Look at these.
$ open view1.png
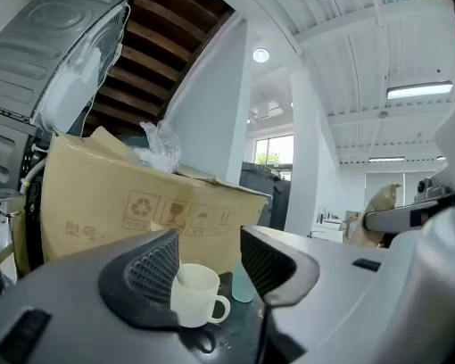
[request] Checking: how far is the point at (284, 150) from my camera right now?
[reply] 341.4 cm
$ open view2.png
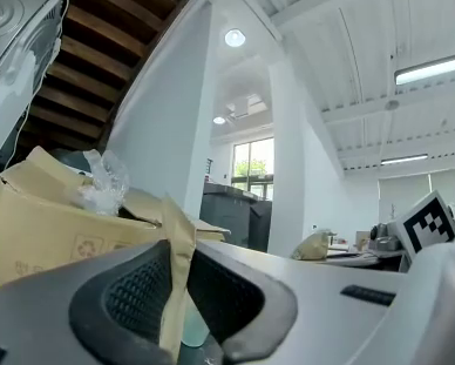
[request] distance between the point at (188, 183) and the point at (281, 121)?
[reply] 112.1 cm
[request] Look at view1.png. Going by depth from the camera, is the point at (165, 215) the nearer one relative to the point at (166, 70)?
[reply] Yes
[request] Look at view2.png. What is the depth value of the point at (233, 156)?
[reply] 415.5 cm
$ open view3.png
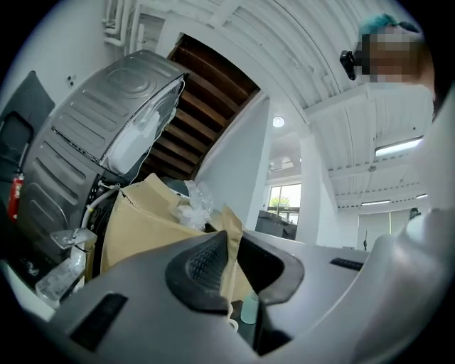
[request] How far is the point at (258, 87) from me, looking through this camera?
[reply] 106.0 cm
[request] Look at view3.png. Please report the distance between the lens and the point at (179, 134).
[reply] 150.3 cm
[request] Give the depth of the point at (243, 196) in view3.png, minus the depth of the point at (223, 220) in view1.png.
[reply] 43.6 cm
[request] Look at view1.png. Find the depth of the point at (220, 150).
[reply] 71.3 cm
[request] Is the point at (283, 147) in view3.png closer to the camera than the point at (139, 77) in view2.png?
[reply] No
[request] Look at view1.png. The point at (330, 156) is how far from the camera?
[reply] 385.1 cm
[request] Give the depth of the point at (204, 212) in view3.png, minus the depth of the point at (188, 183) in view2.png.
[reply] -35.6 cm
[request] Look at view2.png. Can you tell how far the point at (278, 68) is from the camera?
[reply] 158.9 cm
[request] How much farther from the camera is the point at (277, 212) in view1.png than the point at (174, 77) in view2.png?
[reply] 30.5 cm
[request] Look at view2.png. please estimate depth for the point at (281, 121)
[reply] 149.6 cm
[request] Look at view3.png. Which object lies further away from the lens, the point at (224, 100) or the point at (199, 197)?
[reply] The point at (224, 100)
